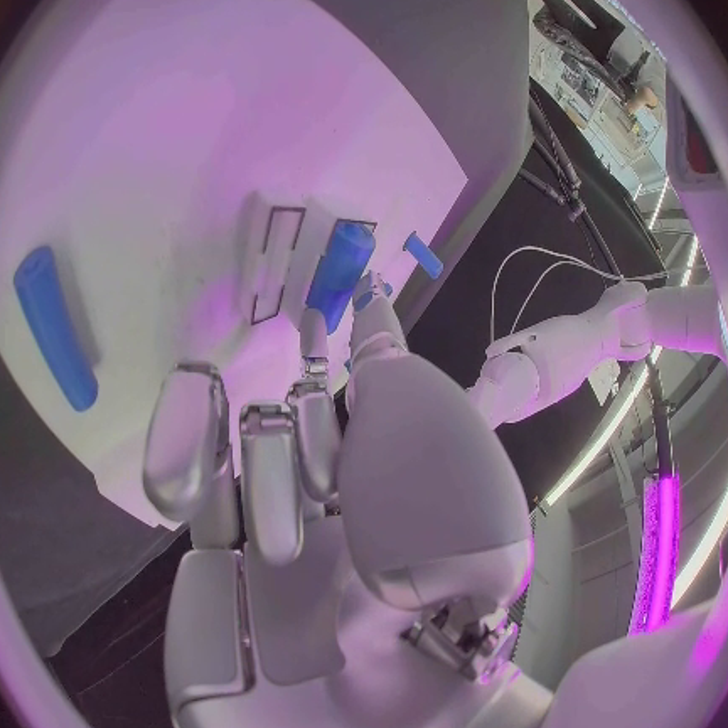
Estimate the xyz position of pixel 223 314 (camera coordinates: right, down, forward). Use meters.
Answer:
(-0.072, -0.021, 0.103)

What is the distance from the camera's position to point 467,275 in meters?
0.654

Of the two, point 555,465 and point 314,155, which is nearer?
point 314,155

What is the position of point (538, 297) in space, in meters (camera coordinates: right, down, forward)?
(0.535, -0.170, 0.570)

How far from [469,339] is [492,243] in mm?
264

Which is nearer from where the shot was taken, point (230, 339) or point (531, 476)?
point (230, 339)

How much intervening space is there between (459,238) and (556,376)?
293 millimetres

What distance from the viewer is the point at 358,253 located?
0.371 ft

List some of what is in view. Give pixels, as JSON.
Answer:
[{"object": "long blue bar", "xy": [53, 327]}]

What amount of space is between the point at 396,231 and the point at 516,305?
60.6cm

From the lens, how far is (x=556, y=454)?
32.52 inches

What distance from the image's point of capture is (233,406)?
0.529 feet

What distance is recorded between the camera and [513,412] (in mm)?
286

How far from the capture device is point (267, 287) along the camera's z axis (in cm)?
10.4

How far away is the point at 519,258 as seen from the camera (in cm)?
56.8

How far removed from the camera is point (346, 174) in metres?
0.107

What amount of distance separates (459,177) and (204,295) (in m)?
0.267

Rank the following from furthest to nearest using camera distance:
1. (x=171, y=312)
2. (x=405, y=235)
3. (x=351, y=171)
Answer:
(x=405, y=235), (x=351, y=171), (x=171, y=312)
